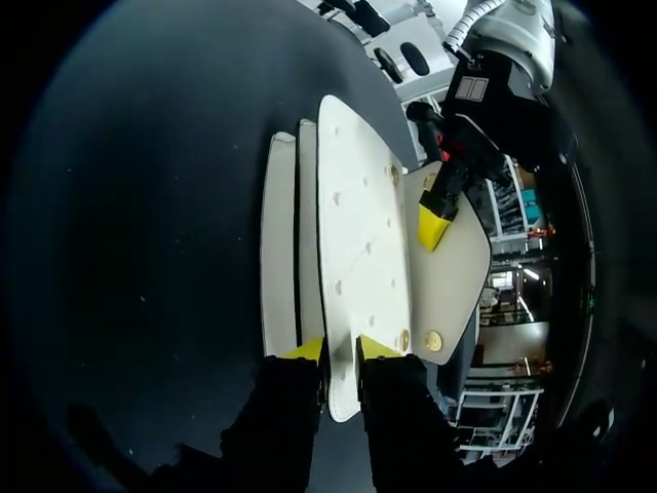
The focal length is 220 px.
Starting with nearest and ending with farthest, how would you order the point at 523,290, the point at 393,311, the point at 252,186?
the point at 252,186
the point at 393,311
the point at 523,290

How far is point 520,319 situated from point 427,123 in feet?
15.939

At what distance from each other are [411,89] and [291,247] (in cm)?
371.1

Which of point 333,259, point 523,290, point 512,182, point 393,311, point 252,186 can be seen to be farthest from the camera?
point 523,290

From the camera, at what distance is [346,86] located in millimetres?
260

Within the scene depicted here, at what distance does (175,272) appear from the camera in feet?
0.300

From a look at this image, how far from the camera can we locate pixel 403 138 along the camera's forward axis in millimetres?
430

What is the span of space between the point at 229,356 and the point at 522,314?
5063mm

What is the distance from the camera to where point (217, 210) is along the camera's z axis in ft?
0.378

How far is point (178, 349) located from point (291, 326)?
0.245ft

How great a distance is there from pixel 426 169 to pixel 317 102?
0.143 meters

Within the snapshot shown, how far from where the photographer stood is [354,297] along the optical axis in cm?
12.1

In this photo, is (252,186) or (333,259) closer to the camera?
(333,259)

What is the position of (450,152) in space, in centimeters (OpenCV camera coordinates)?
(8.7, -8.1, 14.3)

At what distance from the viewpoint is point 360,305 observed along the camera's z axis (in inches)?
4.95

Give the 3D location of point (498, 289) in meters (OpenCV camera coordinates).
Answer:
(3.723, 0.812, 4.109)

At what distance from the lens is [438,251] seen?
0.582 ft

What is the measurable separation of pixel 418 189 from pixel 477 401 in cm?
330.6

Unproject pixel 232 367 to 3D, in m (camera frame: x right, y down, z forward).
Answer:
(-0.066, 0.069, 0.108)

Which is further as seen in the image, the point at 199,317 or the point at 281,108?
the point at 281,108

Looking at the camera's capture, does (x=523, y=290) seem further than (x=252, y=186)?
Yes

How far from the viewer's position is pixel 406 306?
0.596ft

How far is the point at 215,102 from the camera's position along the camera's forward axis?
0.110m
